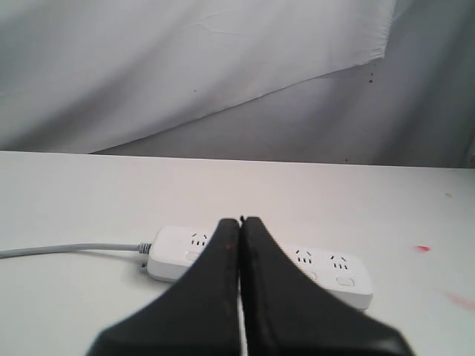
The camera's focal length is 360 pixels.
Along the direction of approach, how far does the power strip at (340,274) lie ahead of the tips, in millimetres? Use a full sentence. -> Moving straight along its axis, the tool tip reaches the level of the power strip at (340,274) after 237 millimetres.
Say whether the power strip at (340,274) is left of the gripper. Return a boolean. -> False
